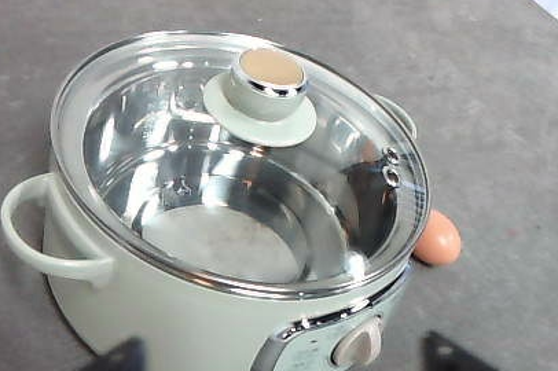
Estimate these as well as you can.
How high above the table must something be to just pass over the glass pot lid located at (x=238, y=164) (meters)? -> It reaches 0.189 metres.
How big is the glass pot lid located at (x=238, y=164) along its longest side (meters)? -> 0.231 metres end to end.
